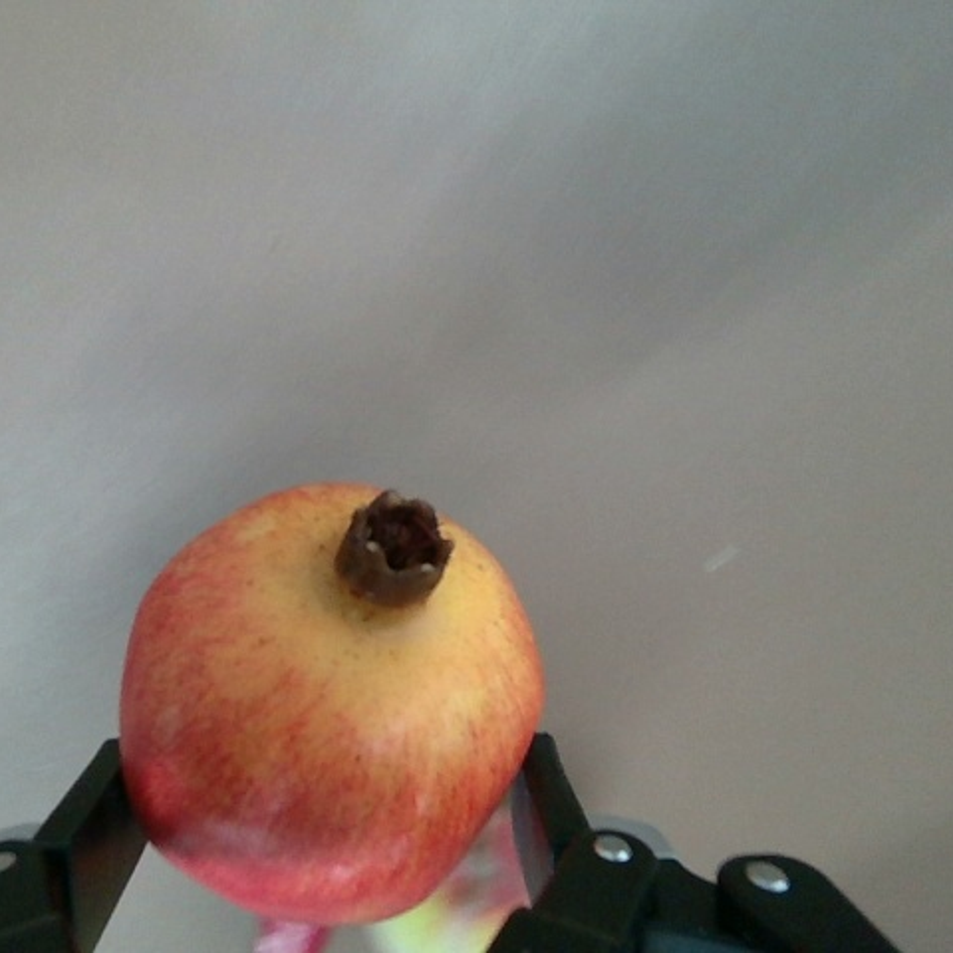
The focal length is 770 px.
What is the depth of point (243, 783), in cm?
11.2
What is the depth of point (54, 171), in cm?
26.6
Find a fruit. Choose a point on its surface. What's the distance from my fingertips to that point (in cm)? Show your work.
Where the fingertips would meet: at (327, 759), depth ≈ 16.4 cm
Fruit: at (336, 689), depth ≈ 11.5 cm
Forward = object depth - fingertip depth = 11.5 - 16.4 = -4.9 cm
Right of the fingertips ≈ 0.5 cm
Down from the fingertips ≈ -2.8 cm
Straight-line distance = √(forward² + right² + down²) = √((-4.9)² + 0.5² + (-2.8)²) = 5.7 cm
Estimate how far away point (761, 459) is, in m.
0.299
